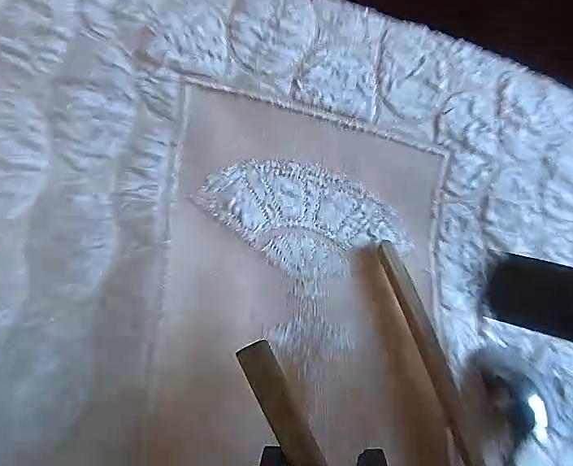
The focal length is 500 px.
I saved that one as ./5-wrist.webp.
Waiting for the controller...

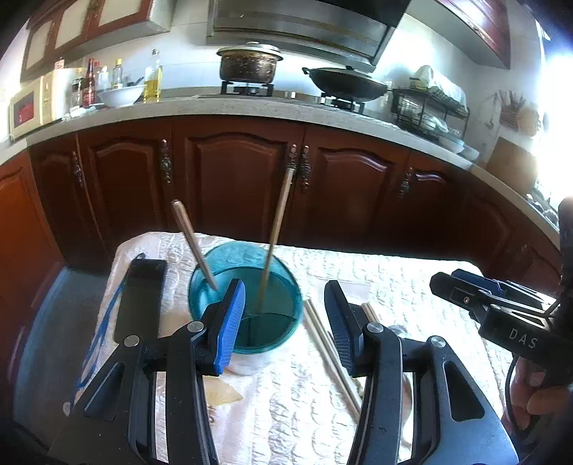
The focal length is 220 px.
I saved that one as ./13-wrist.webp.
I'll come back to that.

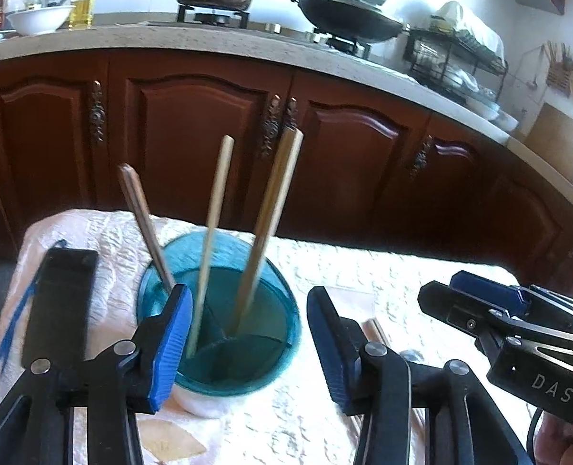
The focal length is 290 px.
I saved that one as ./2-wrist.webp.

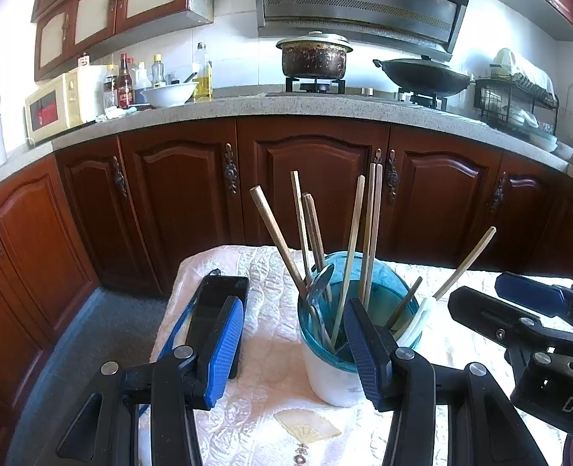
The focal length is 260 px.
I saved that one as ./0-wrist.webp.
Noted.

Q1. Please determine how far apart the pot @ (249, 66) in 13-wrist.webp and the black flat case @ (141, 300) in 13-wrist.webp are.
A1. 75.0 cm.

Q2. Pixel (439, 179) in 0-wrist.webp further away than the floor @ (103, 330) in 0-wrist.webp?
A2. Nope.

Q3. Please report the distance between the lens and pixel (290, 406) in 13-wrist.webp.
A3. 21.9 cm.

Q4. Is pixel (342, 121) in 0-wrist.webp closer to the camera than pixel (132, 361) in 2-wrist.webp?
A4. Nope.

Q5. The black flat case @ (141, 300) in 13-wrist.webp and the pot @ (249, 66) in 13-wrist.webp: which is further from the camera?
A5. The pot.

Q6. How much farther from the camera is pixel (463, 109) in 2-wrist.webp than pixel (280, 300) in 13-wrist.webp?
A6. 41.9 cm.

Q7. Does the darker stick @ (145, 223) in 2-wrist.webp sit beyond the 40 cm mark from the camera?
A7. Nope.

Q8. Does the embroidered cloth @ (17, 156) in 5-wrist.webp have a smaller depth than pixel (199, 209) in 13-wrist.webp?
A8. Yep.

